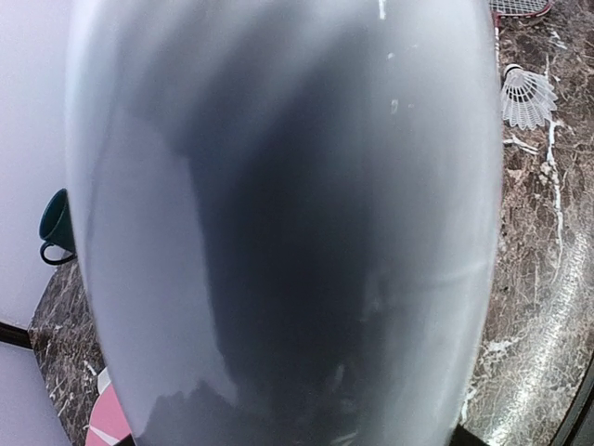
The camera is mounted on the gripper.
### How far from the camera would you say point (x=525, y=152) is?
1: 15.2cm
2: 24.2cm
2

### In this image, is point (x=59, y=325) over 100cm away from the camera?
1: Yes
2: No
2

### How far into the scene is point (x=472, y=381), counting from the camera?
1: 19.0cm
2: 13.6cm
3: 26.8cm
1

